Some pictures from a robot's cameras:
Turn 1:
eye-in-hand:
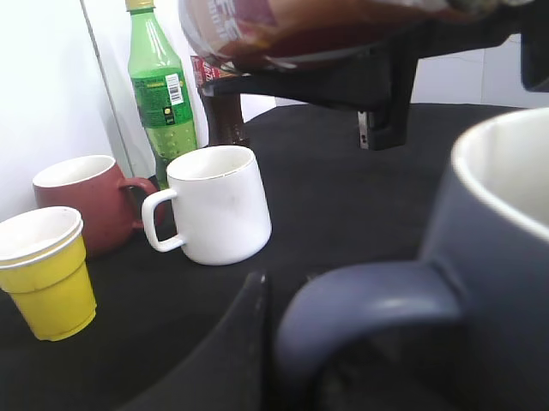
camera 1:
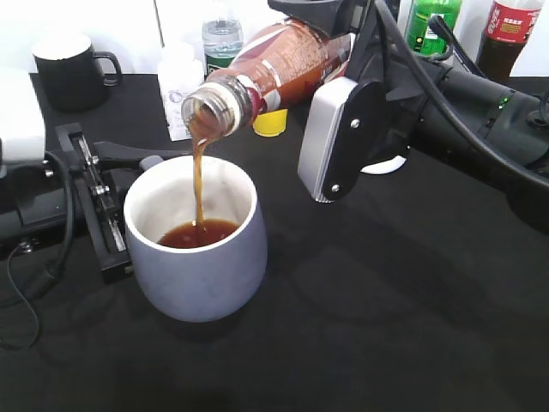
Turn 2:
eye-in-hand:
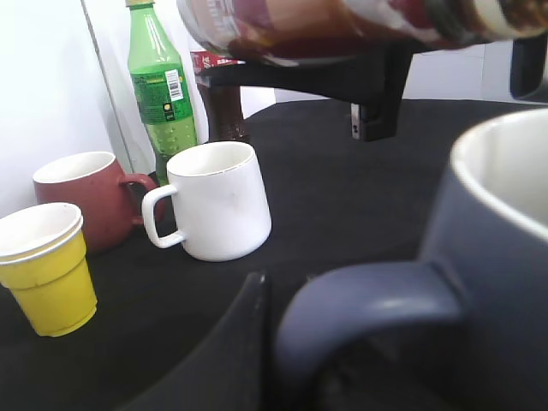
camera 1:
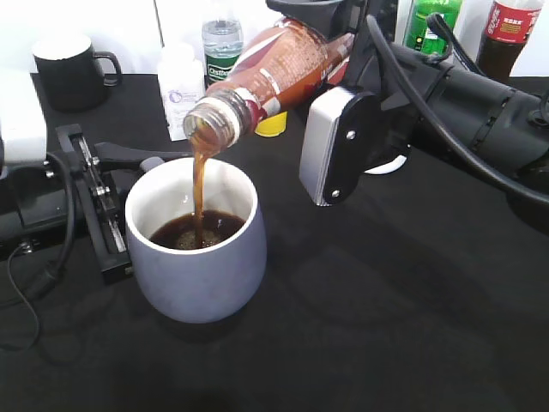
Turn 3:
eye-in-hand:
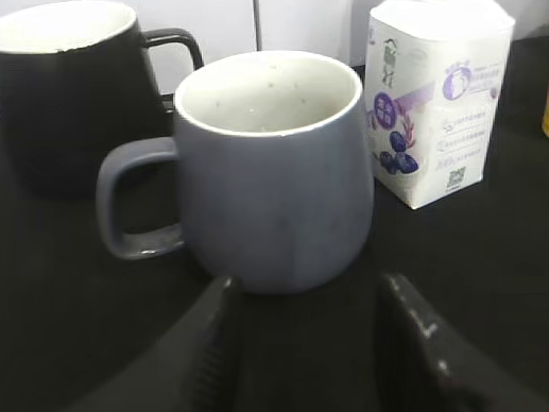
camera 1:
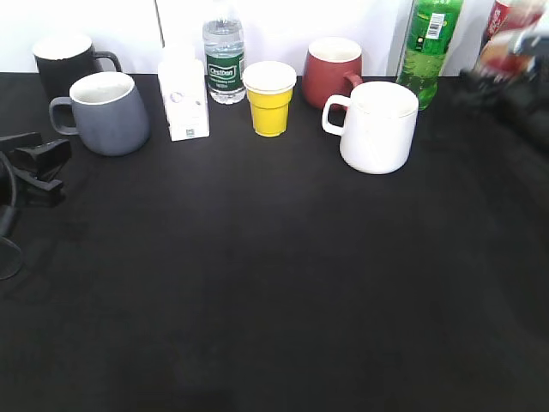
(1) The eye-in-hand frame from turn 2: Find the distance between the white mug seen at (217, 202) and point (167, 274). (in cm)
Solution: 7.9
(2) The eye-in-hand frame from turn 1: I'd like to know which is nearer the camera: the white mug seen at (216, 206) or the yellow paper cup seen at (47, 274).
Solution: yellow paper cup
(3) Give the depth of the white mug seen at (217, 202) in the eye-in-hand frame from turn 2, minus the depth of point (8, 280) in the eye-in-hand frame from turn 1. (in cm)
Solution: 7.4
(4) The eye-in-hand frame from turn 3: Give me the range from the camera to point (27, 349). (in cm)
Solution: 21.3
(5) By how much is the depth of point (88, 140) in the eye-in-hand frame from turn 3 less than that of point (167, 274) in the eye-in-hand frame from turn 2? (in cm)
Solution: 9.9
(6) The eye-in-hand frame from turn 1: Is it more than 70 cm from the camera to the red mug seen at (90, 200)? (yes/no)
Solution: No
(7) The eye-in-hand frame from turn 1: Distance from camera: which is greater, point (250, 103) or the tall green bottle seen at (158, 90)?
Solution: point (250, 103)
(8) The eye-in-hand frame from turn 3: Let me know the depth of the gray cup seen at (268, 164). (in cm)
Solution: 18.5
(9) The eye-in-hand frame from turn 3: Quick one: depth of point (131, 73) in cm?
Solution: 27.5
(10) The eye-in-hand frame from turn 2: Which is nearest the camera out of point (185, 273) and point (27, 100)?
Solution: point (185, 273)
